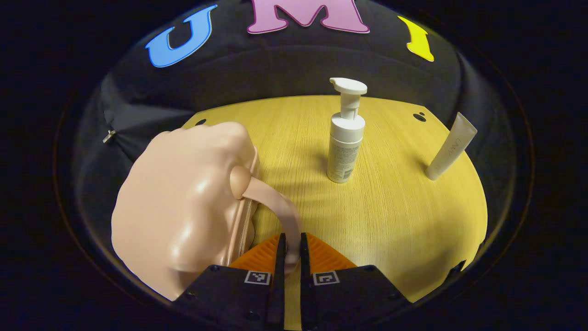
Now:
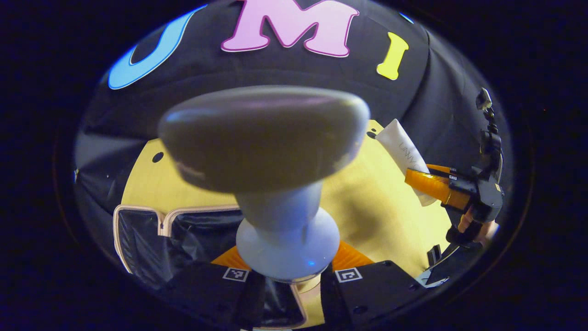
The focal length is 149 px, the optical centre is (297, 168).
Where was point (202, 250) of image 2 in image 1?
hidden
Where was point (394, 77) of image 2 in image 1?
[430, 58]
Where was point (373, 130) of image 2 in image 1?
[421, 114]
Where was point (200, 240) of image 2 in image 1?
hidden
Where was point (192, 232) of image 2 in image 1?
hidden
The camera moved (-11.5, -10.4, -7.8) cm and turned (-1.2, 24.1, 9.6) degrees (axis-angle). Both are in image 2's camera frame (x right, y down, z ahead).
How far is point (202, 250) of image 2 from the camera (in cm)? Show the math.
In image 1: hidden, so can't triangulate
Depth by eye ≈ 20.9 cm
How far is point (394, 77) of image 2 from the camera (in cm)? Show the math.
In image 1: (430, 58)
Lens distortion: too large to triangulate
Depth by eye ≈ 43.1 cm
